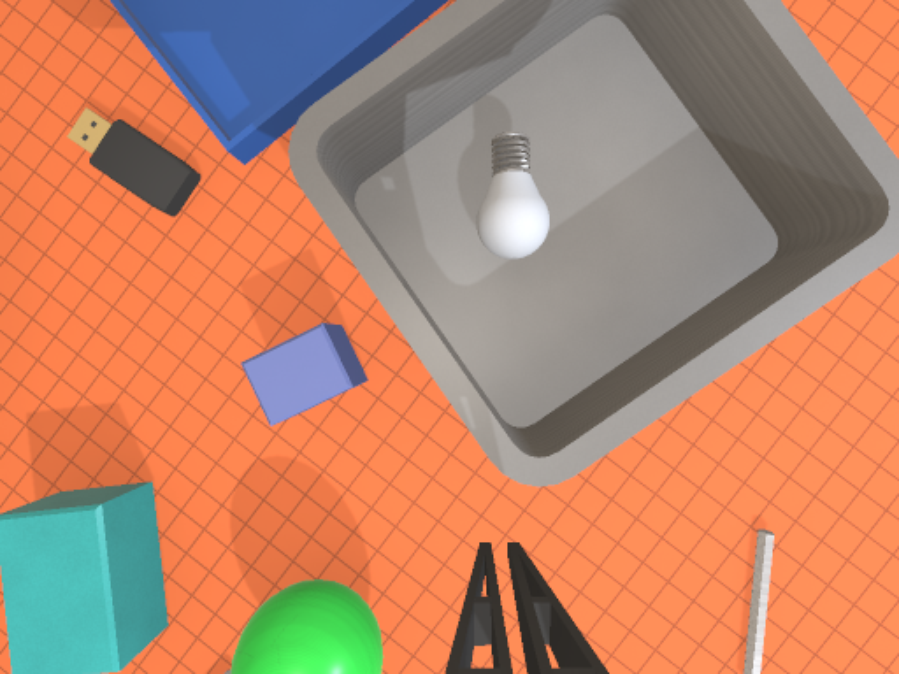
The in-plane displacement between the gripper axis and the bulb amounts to 0.005 m to the right and 0.090 m up.
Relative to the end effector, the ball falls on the left.
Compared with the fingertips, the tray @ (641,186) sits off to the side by 0.050 m to the right.
